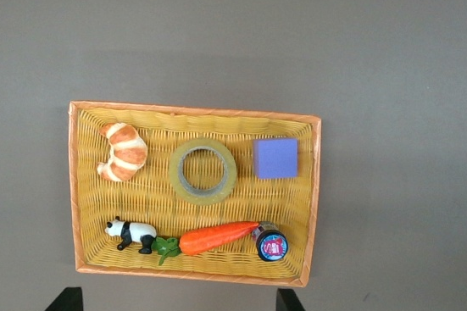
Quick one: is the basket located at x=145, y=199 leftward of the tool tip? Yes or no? yes
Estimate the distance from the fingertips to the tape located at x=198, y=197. approx. 38.4 centimetres
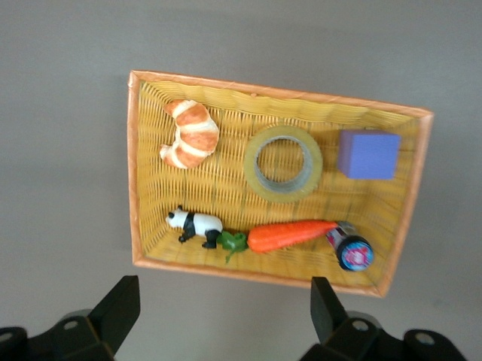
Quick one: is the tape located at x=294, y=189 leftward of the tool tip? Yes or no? no
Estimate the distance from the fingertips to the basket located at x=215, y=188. approx. 31.4 centimetres
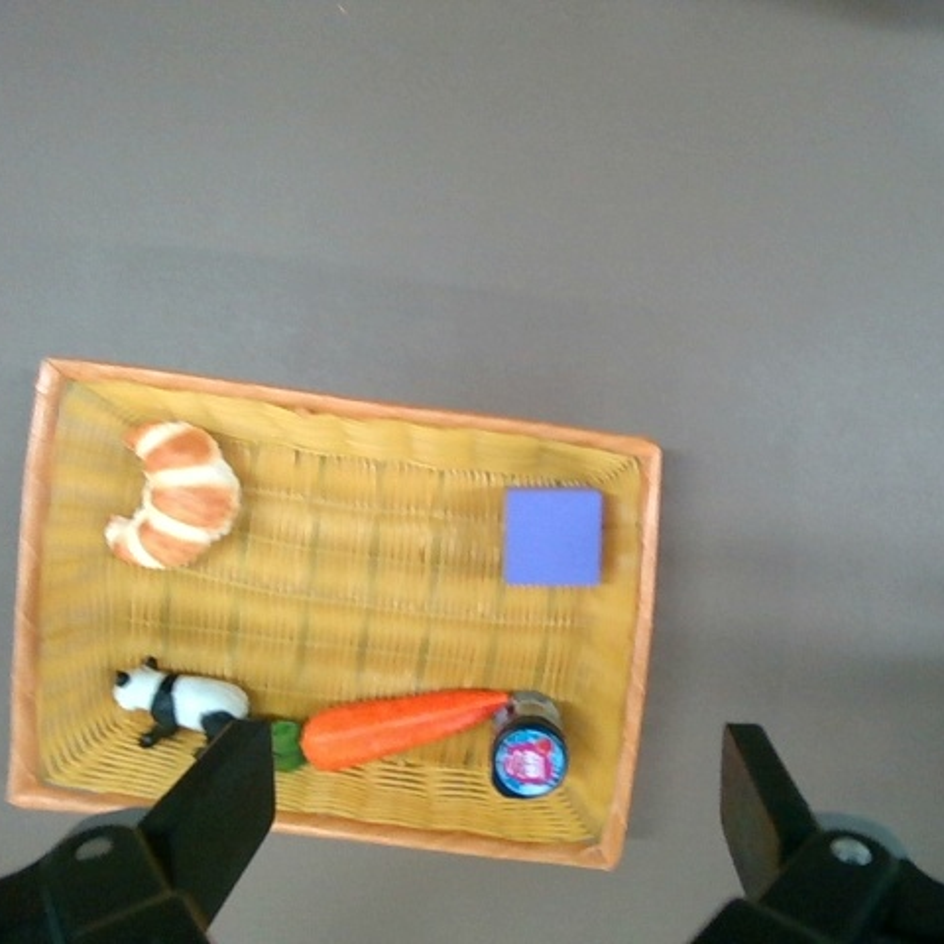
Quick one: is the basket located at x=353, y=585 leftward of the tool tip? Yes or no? yes
